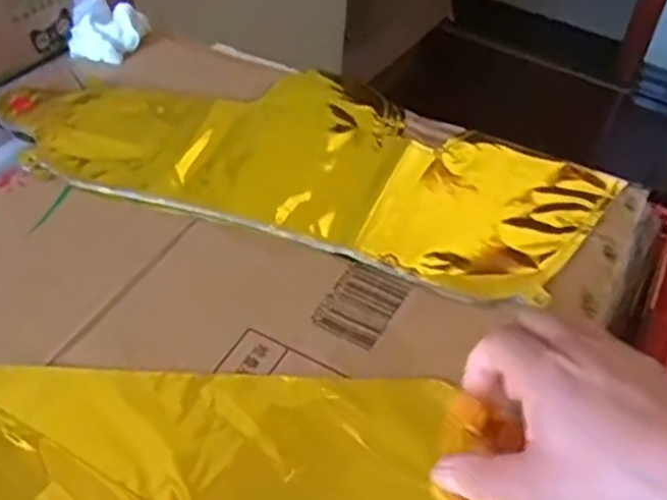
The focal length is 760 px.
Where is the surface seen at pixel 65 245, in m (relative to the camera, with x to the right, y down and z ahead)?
(-0.165, -0.003, 0.466)

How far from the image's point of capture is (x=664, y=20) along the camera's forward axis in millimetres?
2337

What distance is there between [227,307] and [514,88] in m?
1.803

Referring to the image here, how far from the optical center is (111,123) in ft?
1.777

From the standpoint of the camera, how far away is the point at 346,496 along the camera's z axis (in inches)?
14.45

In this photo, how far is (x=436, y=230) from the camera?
0.487 meters

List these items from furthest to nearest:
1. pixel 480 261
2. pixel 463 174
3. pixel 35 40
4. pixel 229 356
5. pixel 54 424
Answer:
pixel 35 40 > pixel 463 174 > pixel 480 261 > pixel 229 356 > pixel 54 424

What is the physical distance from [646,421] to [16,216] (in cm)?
38.0

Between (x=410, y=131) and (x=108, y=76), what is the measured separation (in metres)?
0.254

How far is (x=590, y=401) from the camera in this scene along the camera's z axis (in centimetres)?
32.2

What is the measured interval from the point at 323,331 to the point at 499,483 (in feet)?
0.447

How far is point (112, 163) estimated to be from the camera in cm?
52.2

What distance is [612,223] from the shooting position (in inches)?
19.90

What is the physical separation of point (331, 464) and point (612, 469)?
133mm

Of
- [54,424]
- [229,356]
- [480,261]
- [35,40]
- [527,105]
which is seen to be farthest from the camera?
[527,105]

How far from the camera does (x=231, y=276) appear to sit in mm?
454

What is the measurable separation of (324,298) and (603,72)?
71.52 inches

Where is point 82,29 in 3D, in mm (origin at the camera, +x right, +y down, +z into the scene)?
(-203, -179, 613)

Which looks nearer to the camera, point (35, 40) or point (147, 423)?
point (147, 423)

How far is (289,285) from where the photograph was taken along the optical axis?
1.481ft

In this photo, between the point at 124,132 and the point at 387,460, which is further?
the point at 124,132

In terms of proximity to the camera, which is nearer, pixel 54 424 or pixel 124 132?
pixel 54 424

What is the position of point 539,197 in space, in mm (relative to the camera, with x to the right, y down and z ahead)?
(139, -36, 515)
